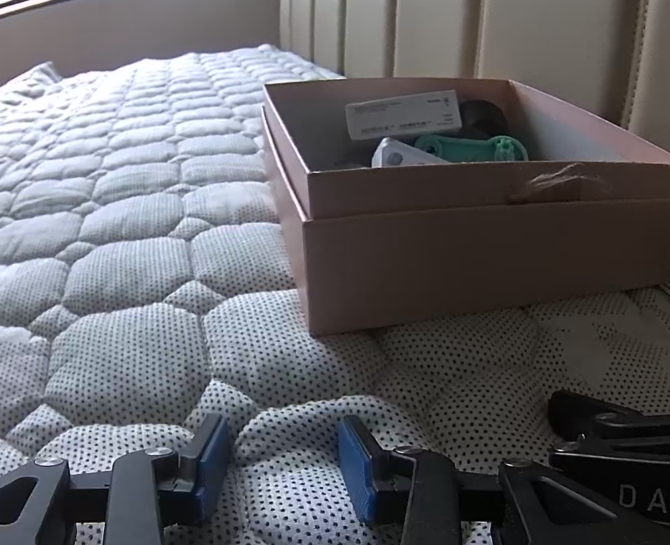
### How far off is the quilted mattress at x=13, y=243 from whoever took this picture?
A) 5.8 inches
B) 3.1 inches
C) 1.7 inches
D) 10.9 inches
D

### How far off is the pink-tan cardboard box at x=482, y=256 from whoever took this picture?
A) 13.9 inches
B) 7.8 inches
B

### How far off is the white labelled packet at x=405, y=113 from whoever took this picture?
A) 11.4 inches
B) 19.0 inches
A

### How far off is the spot at x=585, y=253 from whoever took this picture?
A) 17.6 inches
B) 5.6 inches
C) 8.2 inches
D) 12.0 inches
C

### How far off is the spot at x=419, y=137 from whoever took this picture?
A) 11.6 inches
B) 16.5 inches
A

### How far off is the spot at x=140, y=64 from whoever took this picture?
A) 20.5 inches
B) 42.1 inches
B

### Depth comparison between the spot at x=320, y=525 and the spot at x=646, y=101: which is farther?
A) the spot at x=320, y=525
B) the spot at x=646, y=101
B

